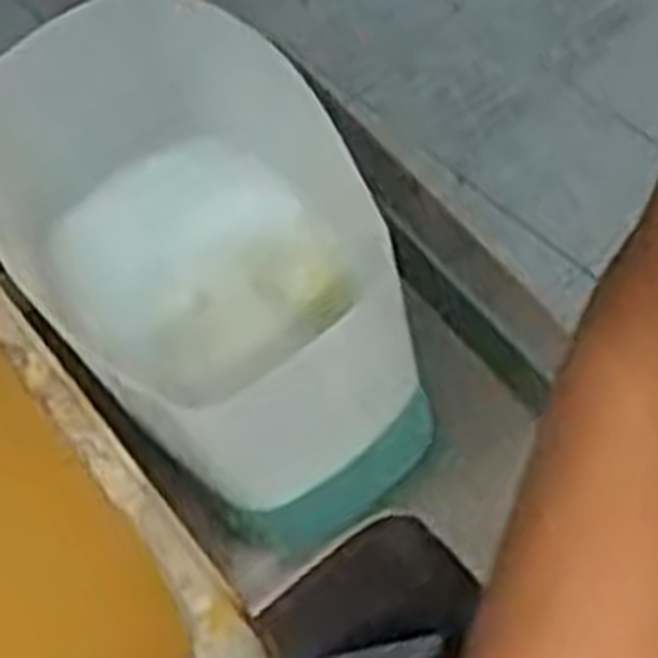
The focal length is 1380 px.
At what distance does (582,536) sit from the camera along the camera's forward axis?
1.461ft

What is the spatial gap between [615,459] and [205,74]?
29.9 centimetres

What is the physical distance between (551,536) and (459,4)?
54.23 inches

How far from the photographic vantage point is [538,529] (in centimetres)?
45.1

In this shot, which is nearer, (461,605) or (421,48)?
(461,605)

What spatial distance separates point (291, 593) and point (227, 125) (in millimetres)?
232

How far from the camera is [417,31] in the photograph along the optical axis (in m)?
1.70

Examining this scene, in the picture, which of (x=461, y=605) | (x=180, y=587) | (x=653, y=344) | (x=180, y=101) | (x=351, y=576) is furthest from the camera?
(x=461, y=605)

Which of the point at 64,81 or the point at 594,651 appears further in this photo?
the point at 64,81

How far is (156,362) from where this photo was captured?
2.095 feet

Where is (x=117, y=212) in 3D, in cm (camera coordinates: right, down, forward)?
(-10.2, -5.7, 68.1)

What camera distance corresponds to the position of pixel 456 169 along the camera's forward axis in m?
1.64

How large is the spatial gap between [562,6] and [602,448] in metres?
1.42

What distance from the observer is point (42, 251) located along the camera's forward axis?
26.39 inches

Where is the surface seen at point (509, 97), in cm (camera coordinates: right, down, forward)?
(22.4, -28.8, 169.8)

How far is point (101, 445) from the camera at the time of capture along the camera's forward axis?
57.9cm

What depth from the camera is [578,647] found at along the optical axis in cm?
44.9

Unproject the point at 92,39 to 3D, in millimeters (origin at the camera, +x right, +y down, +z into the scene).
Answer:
(-100, -123, 587)

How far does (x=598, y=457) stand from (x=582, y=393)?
0.02m

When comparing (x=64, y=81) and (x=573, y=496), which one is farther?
(x=64, y=81)

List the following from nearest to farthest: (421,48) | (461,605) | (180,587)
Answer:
(180,587)
(461,605)
(421,48)

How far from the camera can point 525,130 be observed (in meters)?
1.68

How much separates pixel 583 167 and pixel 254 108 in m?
1.04
